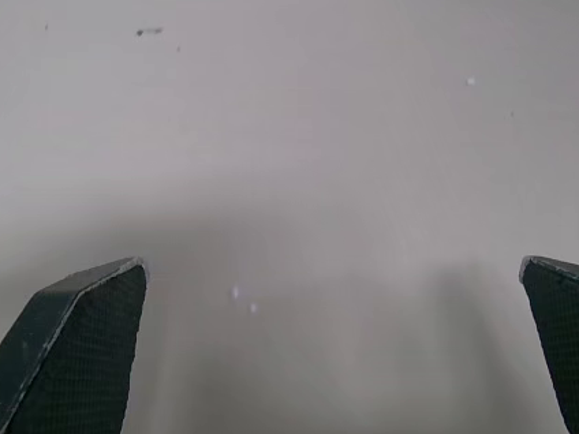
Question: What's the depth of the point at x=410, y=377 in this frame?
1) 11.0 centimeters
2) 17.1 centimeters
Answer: 1) 11.0 centimeters

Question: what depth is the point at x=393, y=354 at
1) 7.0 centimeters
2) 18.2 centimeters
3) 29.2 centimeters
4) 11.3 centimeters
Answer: 4) 11.3 centimeters

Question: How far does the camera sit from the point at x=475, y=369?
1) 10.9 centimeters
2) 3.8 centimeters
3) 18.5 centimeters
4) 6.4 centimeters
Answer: 1) 10.9 centimeters

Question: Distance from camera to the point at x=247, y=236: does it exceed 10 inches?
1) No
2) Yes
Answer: 1) No

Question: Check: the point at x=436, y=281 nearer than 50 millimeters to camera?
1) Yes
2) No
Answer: 2) No

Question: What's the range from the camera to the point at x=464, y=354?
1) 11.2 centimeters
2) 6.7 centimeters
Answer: 1) 11.2 centimeters

